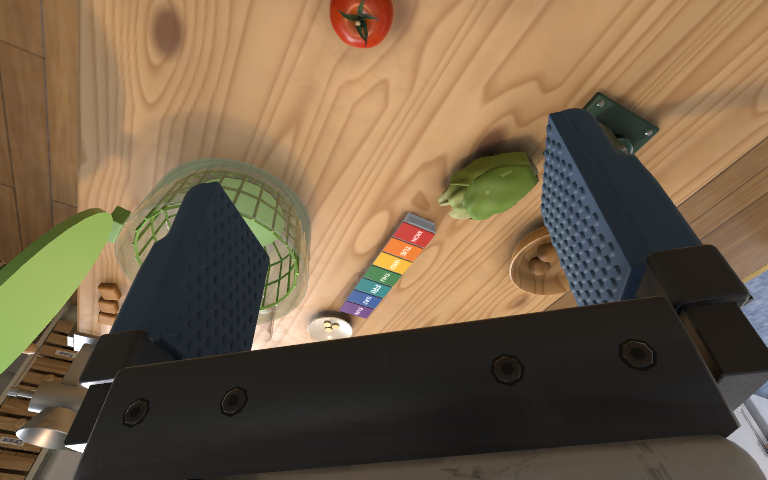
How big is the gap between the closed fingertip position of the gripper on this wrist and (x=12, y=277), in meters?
0.32

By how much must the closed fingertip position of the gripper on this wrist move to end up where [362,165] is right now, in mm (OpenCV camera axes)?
(-31, -91, 450)

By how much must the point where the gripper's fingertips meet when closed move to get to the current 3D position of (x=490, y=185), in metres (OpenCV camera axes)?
(0.136, -0.056, 0.402)

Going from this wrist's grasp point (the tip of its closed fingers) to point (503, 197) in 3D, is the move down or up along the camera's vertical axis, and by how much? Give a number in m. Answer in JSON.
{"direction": "up", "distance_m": 0.041}

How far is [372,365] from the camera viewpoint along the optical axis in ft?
0.21

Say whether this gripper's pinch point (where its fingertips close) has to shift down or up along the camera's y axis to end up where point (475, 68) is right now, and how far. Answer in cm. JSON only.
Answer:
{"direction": "up", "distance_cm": 18.8}

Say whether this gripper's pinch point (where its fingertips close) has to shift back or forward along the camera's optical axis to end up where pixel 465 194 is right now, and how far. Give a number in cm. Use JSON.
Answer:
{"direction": "forward", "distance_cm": 41.7}

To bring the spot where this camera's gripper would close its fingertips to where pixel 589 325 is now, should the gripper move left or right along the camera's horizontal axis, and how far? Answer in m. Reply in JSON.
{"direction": "right", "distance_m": 0.030}

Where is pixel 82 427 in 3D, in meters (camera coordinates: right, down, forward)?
(-0.057, 0.035, 0.078)

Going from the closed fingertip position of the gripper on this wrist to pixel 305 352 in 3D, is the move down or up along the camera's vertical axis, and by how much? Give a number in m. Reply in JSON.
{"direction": "down", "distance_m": 0.033}

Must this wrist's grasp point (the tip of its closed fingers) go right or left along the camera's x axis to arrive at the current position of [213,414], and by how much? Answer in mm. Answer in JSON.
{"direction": "left", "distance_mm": 28}

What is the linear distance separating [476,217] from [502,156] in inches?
3.42

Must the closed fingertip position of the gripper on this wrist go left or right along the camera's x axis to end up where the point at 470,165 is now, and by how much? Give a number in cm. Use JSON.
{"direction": "right", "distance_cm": 11.5}

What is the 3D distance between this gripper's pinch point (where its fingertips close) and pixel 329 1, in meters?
0.39

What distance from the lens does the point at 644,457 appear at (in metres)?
0.05

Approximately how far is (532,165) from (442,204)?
0.13 metres

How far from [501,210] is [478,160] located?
0.245ft

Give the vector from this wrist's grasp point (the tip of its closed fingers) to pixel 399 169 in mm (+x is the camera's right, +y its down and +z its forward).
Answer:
(21, -86, 455)

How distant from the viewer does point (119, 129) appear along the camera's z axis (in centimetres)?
54.1

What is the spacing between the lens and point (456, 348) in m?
0.06
